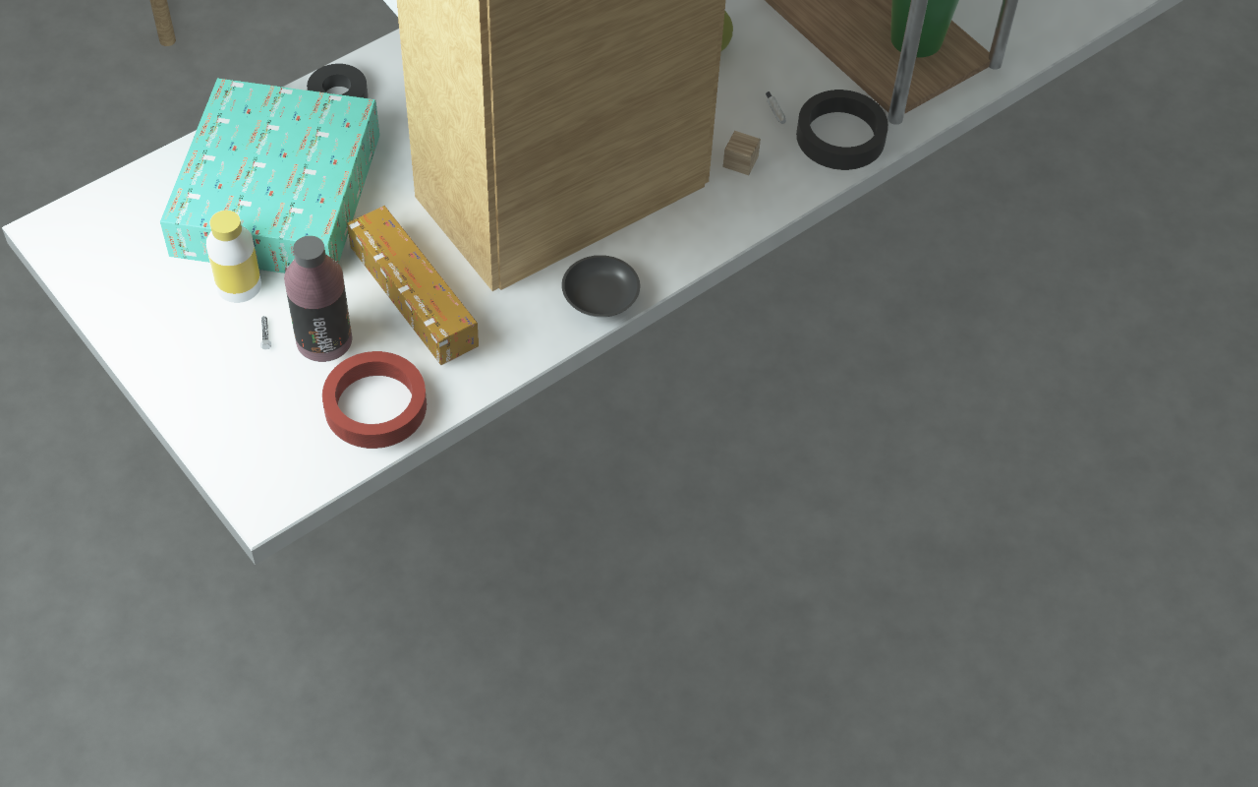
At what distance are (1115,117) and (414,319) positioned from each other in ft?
5.754

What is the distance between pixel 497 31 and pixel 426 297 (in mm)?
335

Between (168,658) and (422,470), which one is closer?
(168,658)

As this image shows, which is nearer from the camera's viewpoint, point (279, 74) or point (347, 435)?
point (347, 435)

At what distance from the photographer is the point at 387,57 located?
2186mm

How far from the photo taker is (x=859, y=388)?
2.925m

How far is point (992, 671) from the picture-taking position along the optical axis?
8.685ft

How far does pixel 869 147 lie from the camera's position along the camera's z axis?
209.3 centimetres

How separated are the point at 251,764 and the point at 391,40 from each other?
988 mm

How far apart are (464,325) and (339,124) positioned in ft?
0.969

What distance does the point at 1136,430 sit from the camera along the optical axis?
2894 millimetres

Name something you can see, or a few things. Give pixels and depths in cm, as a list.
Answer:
- box (272, 170): 200.3 cm
- bottle (317, 302): 185.3 cm

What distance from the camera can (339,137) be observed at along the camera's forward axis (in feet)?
6.671

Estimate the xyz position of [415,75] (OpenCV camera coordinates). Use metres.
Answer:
(-0.212, -0.315, 1.885)

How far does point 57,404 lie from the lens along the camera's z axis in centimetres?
286.4

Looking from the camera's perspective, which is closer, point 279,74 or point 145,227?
point 145,227

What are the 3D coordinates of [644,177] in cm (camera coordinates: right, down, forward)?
(1.6, -22.7, 200.1)

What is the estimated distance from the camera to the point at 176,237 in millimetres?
1975
